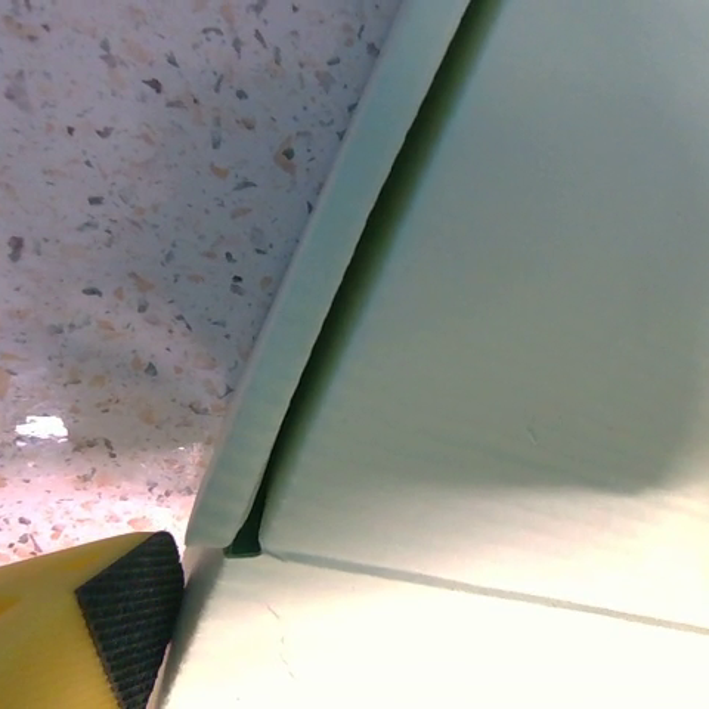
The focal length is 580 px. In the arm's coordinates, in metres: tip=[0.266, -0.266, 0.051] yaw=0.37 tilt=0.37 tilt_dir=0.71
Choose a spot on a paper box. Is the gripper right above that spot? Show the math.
Paper box: pixel (560, 296)
Going straight down, the gripper lands at: (431, 529)
Gap right in the picture ≈ 0.024 m
Gap up in the picture ≈ 0.040 m
Picture right, in the arm's axes = (cos(yaw), sin(yaw)) = (cos(0.37), sin(0.37)) = (0.932, 0.362)
Picture up, in the arm's axes = (-sin(yaw), cos(yaw)) = (-0.362, 0.932)
Move = gap right · picture right + gap up · picture up = 0.024 · (0.932, 0.362) + 0.040 · (-0.362, 0.932) = (0.008, 0.046) m
New position = tip + move = (0.266, -0.266) + (0.008, 0.046) = (0.274, -0.220) m
Length of the move = √(0.008² + 0.046²) = 0.047 m
Lined up (within 0.02 m)? 0.047 ≥ 0.02, so no
